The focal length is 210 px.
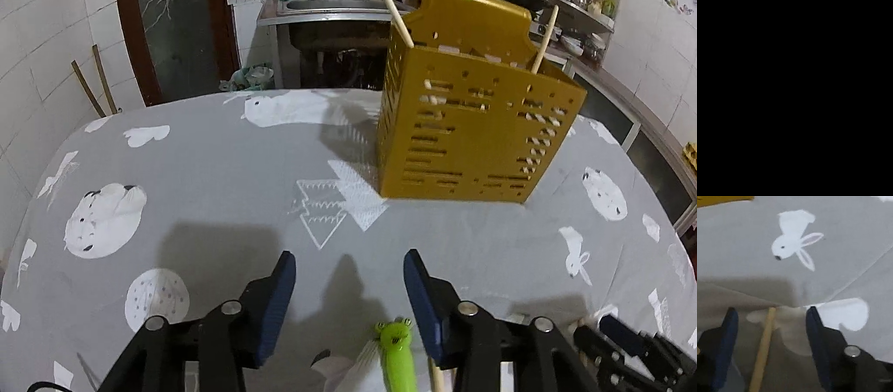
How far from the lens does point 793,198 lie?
0.19 meters

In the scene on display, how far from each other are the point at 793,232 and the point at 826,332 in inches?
4.14

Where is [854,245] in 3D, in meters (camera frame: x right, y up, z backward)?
(0.049, 0.038, -0.163)

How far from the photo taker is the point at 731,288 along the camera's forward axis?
0.15 meters

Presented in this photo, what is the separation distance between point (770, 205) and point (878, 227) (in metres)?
0.11

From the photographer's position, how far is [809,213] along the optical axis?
183mm

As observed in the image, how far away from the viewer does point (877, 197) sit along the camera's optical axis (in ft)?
0.62

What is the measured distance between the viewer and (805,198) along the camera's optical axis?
19.3 centimetres

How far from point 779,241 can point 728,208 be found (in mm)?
76

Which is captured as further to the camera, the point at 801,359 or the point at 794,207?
the point at 794,207

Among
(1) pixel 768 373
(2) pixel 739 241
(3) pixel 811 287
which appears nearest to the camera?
(1) pixel 768 373

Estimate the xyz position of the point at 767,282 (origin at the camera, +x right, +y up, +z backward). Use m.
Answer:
(-0.020, 0.008, -0.152)

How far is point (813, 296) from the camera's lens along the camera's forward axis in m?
0.14

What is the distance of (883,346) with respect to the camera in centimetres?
12.5

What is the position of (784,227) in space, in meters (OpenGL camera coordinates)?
(-0.008, 0.057, -0.176)

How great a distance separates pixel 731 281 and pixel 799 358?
0.08 meters

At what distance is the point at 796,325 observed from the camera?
13.6 centimetres

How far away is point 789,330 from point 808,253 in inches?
2.47

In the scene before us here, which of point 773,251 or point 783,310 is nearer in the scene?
point 783,310

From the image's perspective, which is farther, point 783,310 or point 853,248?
point 853,248

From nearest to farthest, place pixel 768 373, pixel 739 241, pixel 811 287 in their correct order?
pixel 768 373 → pixel 811 287 → pixel 739 241

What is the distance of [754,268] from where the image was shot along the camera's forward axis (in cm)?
15.8

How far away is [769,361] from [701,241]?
0.12 m
